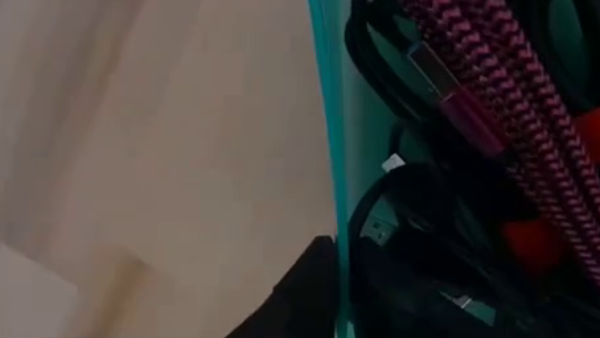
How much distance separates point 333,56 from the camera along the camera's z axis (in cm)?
14.1

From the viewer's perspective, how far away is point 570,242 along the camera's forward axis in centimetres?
9.5

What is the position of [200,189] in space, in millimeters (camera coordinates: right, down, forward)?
(-37, 8, 162)

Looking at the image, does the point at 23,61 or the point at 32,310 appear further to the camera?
the point at 32,310

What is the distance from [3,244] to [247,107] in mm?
121

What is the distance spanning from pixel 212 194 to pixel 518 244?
10.5 centimetres

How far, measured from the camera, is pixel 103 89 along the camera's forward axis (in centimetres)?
15.7

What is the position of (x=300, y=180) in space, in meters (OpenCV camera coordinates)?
(0.000, 0.004, 0.156)

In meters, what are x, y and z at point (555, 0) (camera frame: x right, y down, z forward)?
(0.066, -0.044, 0.111)

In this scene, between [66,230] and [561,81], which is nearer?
[561,81]

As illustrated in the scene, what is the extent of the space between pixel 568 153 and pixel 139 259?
0.500 feet

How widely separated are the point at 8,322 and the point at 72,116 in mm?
101

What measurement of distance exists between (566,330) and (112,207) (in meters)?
0.155

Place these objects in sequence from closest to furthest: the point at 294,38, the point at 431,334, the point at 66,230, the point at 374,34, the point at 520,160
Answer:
1. the point at 431,334
2. the point at 520,160
3. the point at 374,34
4. the point at 294,38
5. the point at 66,230

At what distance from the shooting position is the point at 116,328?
18.1cm

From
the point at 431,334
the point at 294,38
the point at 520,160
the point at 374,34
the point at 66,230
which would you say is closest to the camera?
the point at 431,334

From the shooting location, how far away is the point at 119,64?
0.155 meters

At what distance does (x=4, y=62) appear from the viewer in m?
0.160

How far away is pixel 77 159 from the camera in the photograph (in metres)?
0.165

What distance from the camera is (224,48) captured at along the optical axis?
0.149m

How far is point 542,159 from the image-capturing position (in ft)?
0.293

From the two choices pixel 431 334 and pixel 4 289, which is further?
pixel 4 289
